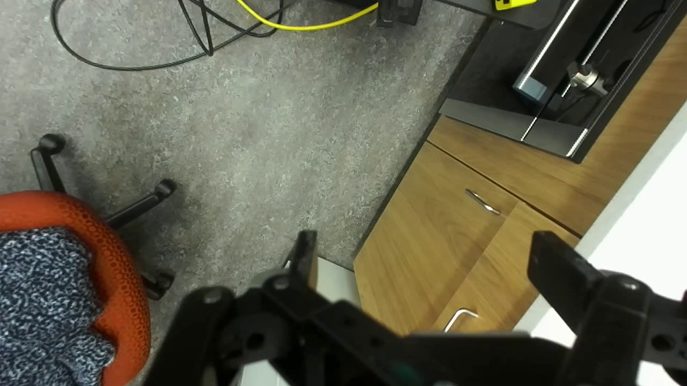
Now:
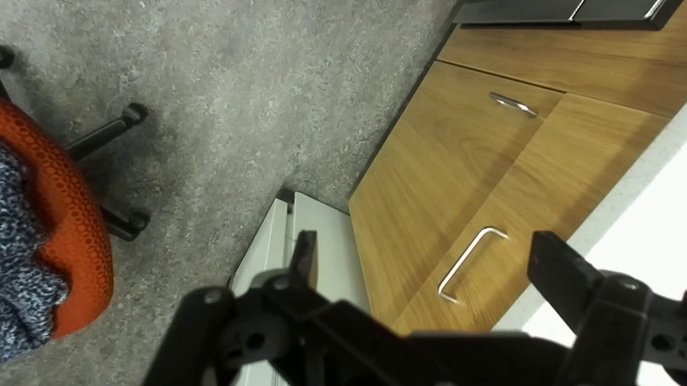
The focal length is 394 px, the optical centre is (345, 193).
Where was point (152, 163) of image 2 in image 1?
[178, 229]
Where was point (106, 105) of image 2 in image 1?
[140, 181]
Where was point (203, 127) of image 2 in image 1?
[224, 197]
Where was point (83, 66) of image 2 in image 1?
[123, 149]
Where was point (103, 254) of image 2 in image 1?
[144, 320]
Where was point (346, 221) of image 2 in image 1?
[351, 278]
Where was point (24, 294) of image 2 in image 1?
[81, 358]
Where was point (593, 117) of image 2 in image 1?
[534, 227]
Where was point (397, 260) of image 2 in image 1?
[396, 324]
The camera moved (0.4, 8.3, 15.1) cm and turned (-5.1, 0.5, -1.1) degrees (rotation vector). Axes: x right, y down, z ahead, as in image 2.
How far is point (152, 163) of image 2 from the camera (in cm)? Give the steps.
Match in image 1: (178, 229)
Lens distortion: small
With the camera's turn undone = (178, 229) rotated by (5.1, -0.5, 1.1) degrees = (174, 191)
Disparity in y = 191 - 163 = 28 px
Pixels from centre = 191 - 193 = -2 px
Depth = (focal length * move down - pixels from centre * move ahead) / disparity = (394 * 8.3 - (-2) * 15.1) / 28 = (3270.2 - (-30.2)) / 28 = 3300.4 / 28 = 117.9 cm
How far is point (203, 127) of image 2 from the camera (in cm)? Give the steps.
Match in image 1: (224, 197)
Lens distortion: small
With the camera's turn undone = (224, 197) rotated by (5.1, -0.5, 1.1) degrees = (220, 159)
Disparity in y = 159 - 127 = 32 px
Pixels from centre = 159 - 193 = -34 px
Depth = (focal length * move down - pixels from centre * move ahead) / disparity = (394 * 8.3 - (-34) * 15.1) / 32 = (3270.2 - (-513.4)) / 32 = 3783.6 / 32 = 118.2 cm
